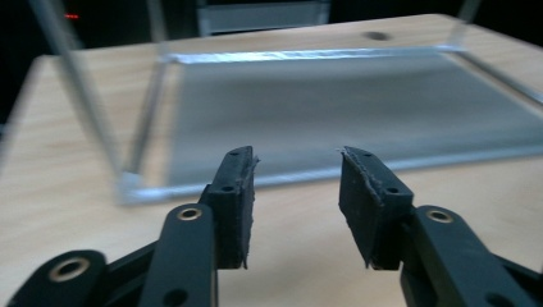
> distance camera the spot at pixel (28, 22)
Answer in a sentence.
The distance from the camera to the spot at pixel (28, 22) is 103 cm.
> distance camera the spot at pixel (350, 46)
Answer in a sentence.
The distance from the camera to the spot at pixel (350, 46) is 48 cm.
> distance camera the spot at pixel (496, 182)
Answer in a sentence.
The distance from the camera to the spot at pixel (496, 182) is 25 cm.
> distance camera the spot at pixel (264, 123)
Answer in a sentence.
The distance from the camera to the spot at pixel (264, 123) is 30 cm.
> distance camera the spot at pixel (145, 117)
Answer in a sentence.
The distance from the camera to the spot at pixel (145, 117) is 30 cm.
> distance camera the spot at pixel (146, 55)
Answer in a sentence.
The distance from the camera to the spot at pixel (146, 55) is 42 cm.
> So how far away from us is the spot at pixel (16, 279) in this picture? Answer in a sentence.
Along the camera's viewing axis, the spot at pixel (16, 279) is 17 cm out.
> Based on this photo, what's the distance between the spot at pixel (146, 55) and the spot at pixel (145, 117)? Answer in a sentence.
The real-world distance between the spot at pixel (146, 55) and the spot at pixel (145, 117) is approximately 17 cm.
